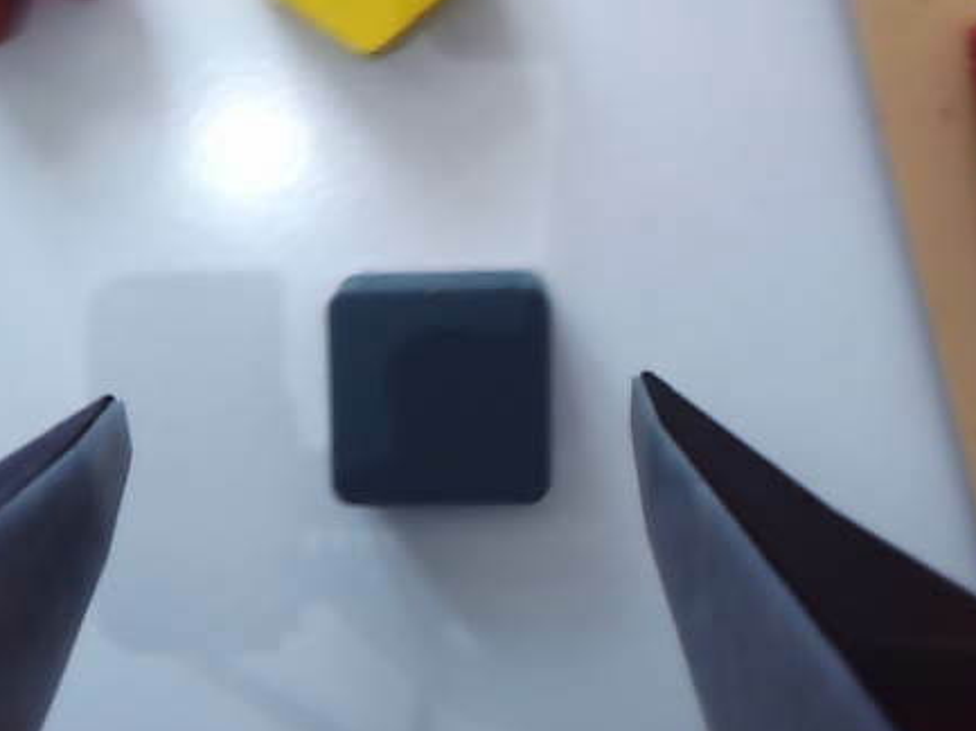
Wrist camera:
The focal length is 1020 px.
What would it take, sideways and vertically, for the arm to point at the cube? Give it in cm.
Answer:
right by 0.8 cm and up by 0.2 cm
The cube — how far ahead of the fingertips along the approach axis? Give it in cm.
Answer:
approximately 1.3 cm
